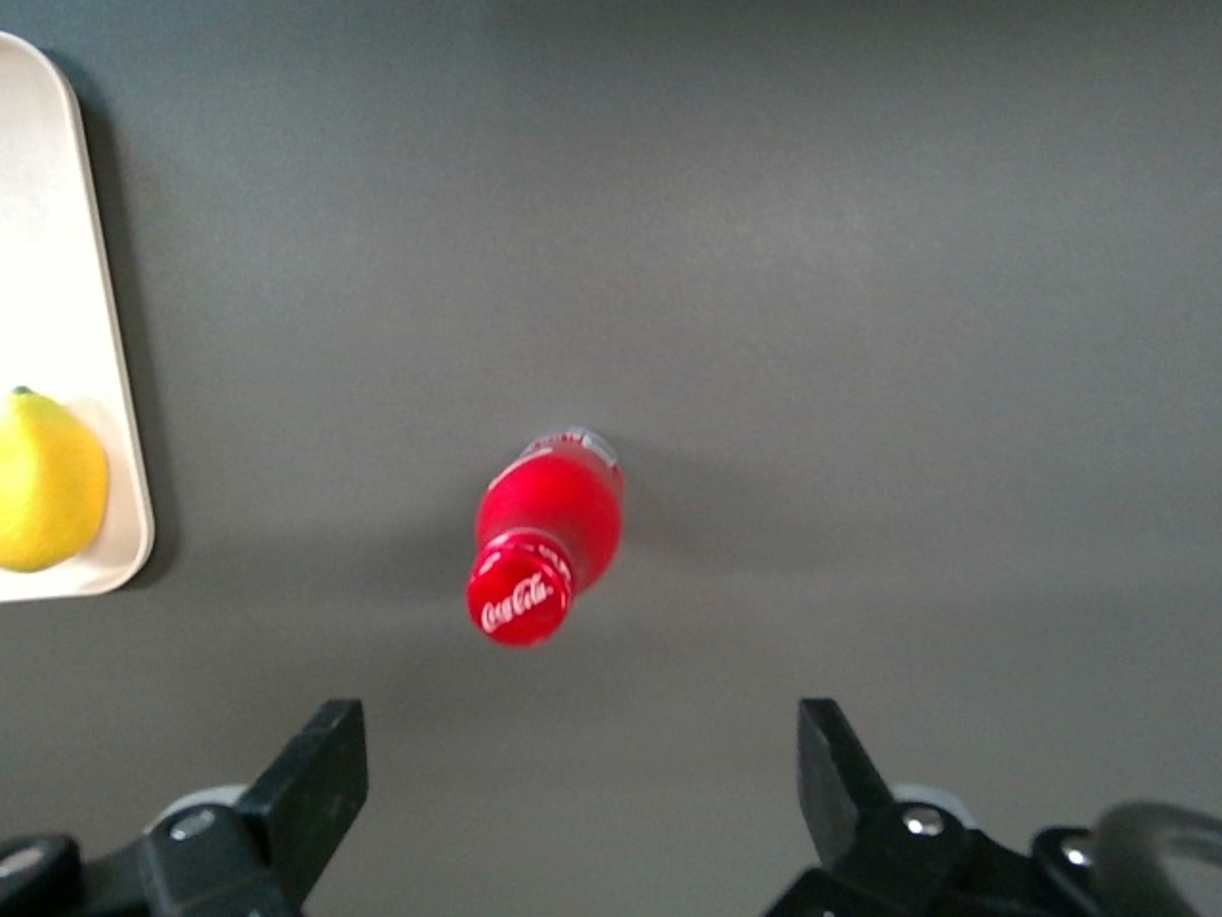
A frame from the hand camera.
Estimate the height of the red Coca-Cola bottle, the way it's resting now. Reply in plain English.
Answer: It's 17.2 centimeters tall.
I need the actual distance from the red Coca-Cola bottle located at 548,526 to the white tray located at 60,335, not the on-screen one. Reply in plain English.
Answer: 29.1 centimeters
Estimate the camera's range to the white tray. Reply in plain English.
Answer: Approximately 34.7 centimeters.
